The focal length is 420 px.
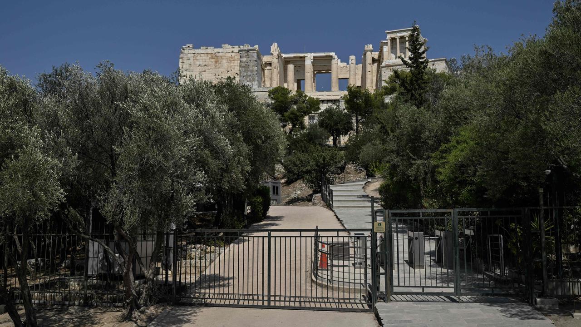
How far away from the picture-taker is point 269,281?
762cm

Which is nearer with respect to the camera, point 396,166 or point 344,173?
point 396,166

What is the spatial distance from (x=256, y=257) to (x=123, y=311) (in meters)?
5.32

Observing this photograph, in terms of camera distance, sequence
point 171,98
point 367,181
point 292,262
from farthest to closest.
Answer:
point 367,181, point 292,262, point 171,98

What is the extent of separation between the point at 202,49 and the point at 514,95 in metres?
60.9

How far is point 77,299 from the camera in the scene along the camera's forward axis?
8.95 m

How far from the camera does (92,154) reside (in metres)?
7.82

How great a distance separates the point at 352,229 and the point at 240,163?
787 cm

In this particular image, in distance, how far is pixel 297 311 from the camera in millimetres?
7656

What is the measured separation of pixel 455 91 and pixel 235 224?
10231 mm

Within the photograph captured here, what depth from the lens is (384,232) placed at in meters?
7.67

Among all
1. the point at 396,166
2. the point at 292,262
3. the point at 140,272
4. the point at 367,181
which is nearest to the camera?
the point at 140,272

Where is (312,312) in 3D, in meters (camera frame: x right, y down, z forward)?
(0.39, 2.68, 7.58)

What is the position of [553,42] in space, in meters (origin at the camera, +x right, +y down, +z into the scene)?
(4.41, -2.03, 7.05)

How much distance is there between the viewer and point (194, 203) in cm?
774

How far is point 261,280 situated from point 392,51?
6081 cm

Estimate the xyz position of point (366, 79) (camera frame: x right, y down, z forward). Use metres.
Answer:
(12.46, -13.80, 69.31)

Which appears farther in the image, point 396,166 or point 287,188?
point 287,188

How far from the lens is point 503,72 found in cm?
873

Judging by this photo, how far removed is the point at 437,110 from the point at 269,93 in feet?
122

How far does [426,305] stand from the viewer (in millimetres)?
7562

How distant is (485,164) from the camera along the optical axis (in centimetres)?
916

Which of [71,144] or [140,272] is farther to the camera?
[140,272]
